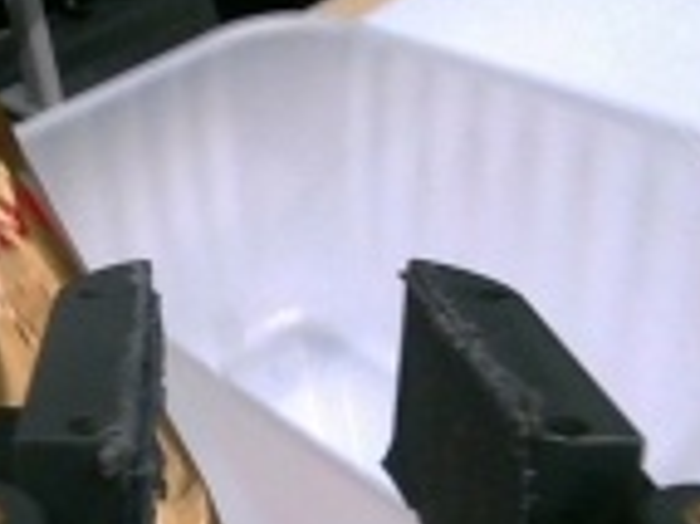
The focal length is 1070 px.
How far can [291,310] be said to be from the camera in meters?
0.313

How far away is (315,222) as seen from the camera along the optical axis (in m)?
0.292

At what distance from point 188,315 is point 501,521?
0.213 meters

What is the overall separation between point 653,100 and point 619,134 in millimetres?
204

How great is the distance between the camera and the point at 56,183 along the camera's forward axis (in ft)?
0.784

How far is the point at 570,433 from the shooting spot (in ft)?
0.259

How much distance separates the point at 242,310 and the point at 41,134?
0.091 m

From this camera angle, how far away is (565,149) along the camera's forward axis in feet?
0.764

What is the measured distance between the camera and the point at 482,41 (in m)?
0.465

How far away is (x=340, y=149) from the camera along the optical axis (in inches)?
10.86

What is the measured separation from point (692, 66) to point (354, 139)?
0.212 meters

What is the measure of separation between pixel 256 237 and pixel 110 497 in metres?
0.224

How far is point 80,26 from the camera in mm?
2117

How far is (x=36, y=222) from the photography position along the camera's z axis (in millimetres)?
164

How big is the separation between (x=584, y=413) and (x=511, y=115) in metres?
0.167

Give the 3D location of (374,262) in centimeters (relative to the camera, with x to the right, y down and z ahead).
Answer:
(0.5, 0.0, 28.7)

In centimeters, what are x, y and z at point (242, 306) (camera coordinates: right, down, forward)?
(-3.2, 1.3, 30.2)

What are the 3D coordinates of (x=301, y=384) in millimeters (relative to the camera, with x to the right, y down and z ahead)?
(-15, 34, 297)
